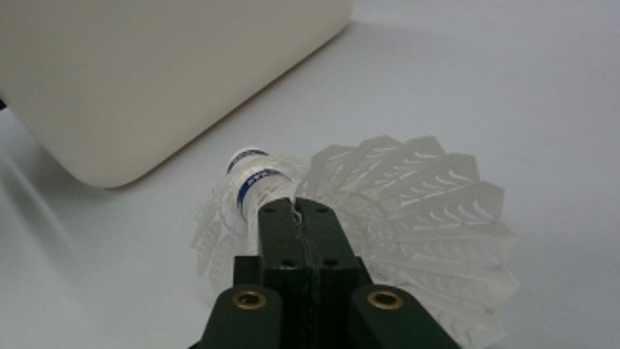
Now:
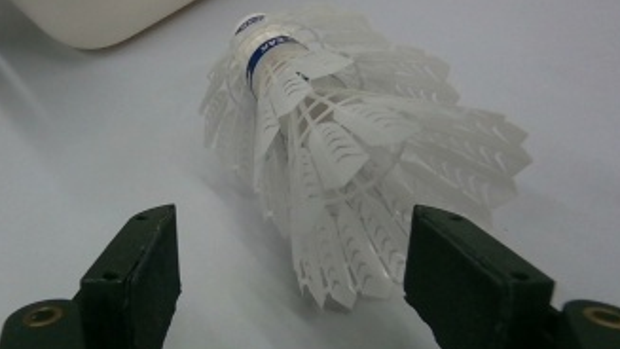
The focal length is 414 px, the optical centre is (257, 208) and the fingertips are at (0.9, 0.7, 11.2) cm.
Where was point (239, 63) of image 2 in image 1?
[231, 195]
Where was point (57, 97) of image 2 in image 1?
[85, 233]
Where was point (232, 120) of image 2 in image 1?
[225, 245]
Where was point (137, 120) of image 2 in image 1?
[150, 248]
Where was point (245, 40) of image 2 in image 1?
[235, 174]
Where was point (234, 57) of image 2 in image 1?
[225, 190]
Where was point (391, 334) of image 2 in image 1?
out of view
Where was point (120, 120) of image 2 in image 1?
[136, 249]
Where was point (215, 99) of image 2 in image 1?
[208, 230]
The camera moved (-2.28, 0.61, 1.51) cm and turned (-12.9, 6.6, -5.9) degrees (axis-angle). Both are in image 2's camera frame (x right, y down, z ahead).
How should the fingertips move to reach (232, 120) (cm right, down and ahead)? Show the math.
Match in image 1: (225, 245)
Lens distortion: small
Corrected for the turn = (225, 245) rotated by (12.9, -6.6, 5.9) degrees = (177, 145)
Parallax in x = 177 - 232 = -55 px
Pixels from centre = 177 - 257 = -80 px
Depth = (focal length * move right - pixels from centre * move ahead) / parallax = (414 * (-2.28) - (-80) * 1.51) / (-55) = (-943.92 - (-120.8)) / (-55) = -823.12 / (-55) = 15.0 cm
Right of the camera = (x - centre x) * depth / focal length = (232 - 257) * 15.0 / 414 = -0.9 cm
Down from the camera = (y - centre y) * depth / focal length = (120 - 208) * 15.0 / 414 = -3.2 cm
Offset = (right, down, depth) - fingertips = (-0.9, -3.2, 15.0) - (0.9, 0.7, 11.2) = (-1.8, -3.9, 3.8) cm
Between the fingers? no
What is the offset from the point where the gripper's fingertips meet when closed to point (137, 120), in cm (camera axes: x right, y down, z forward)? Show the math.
Match in image 1: (150, 248)
Lens distortion: small
Corrected for the turn = (150, 248) rotated by (12.9, -6.6, 5.9) degrees = (97, 140)
Parallax in x = 97 - 137 = -40 px
Pixels from centre = 97 - 257 = -160 px
Depth = (focal length * move right - pixels from centre * move ahead) / parallax = (414 * (-2.28) - (-160) * 1.51) / (-40) = (-943.92 - (-241.6)) / (-40) = -702.32 / (-40) = 17.6 cm
Right of the camera = (x - centre x) * depth / focal length = (137 - 257) * 17.6 / 414 = -5.1 cm
Down from the camera = (y - centre y) * depth / focal length = (120 - 208) * 17.6 / 414 = -3.7 cm
Offset = (right, down, depth) - fingertips = (-5.1, -3.7, 17.6) - (0.9, 0.7, 11.2) = (-6.0, -4.4, 6.4) cm
Between the fingers? no
